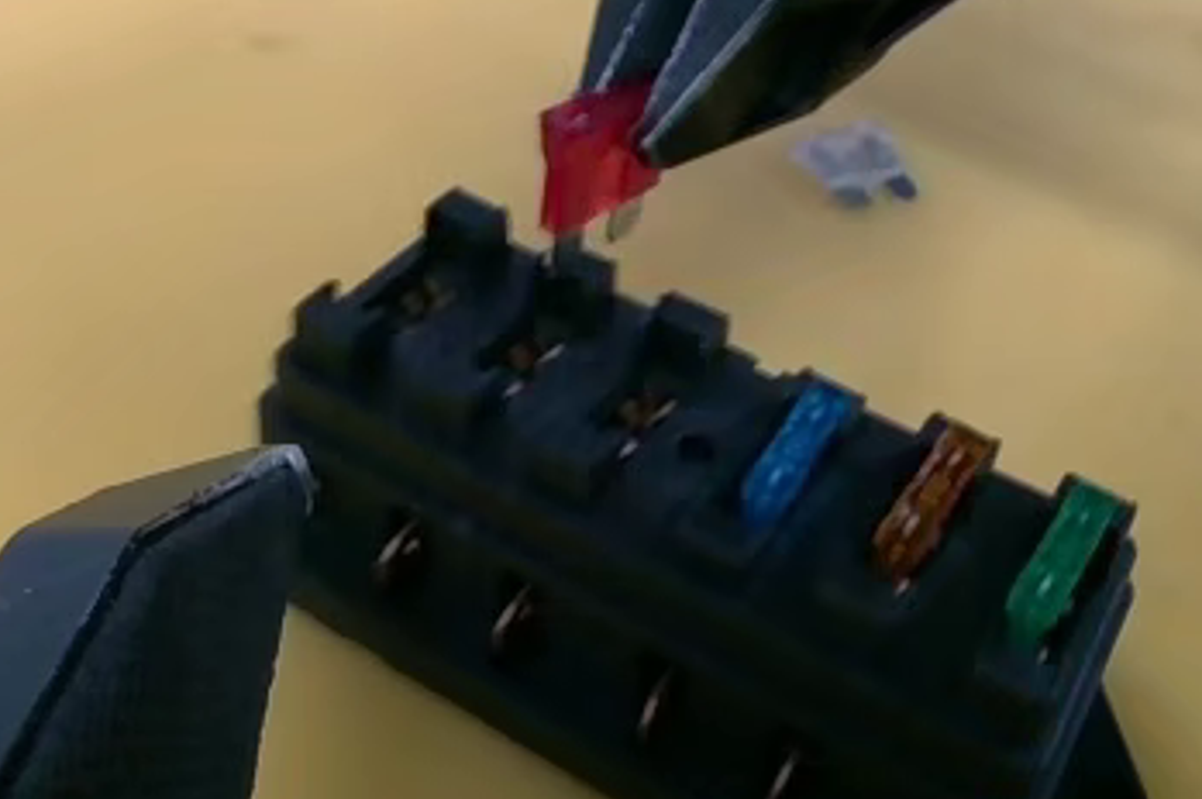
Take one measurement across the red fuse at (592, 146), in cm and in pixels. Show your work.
Real size ~ 1.3 cm
Edges: (587, 93), (601, 220)
Apparent size = sqrt((601 - 587)**2 + (220 - 93)**2) = 128 px
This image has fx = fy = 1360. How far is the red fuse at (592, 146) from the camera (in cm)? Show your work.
Depth = focal length * real size / apparent size = 1360 * 1.3 / 128 = 13.8 cm
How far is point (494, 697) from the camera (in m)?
0.149
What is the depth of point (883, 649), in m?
0.129
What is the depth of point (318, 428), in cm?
15.0
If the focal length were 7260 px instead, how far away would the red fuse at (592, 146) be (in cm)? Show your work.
Depth = focal length * real size / apparent size = 7260 * 1.3 / 128 = 73.7 cm
